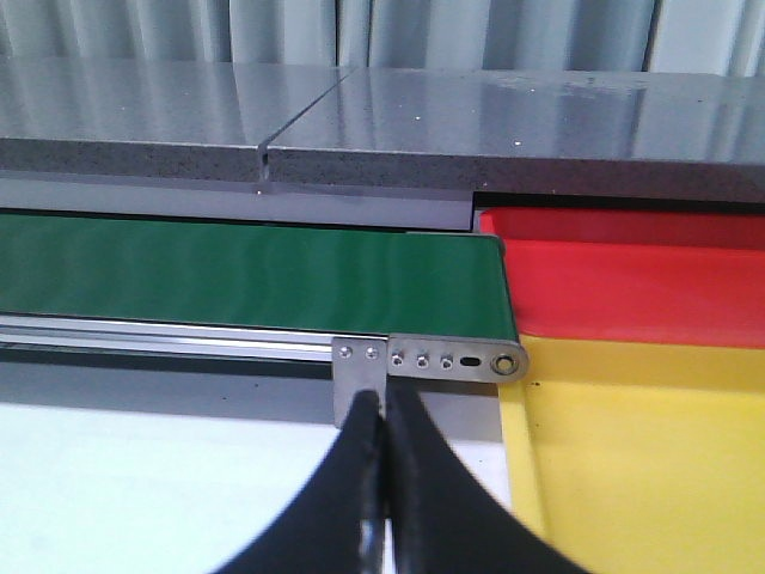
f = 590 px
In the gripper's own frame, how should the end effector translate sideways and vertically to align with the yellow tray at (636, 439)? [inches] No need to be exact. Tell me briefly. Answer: The gripper should go 6 in right and 6 in down.
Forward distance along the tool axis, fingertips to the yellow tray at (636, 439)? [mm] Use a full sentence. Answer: Projected onto the approach axis, the distance from the fingertips to the yellow tray at (636, 439) comes to 206 mm.
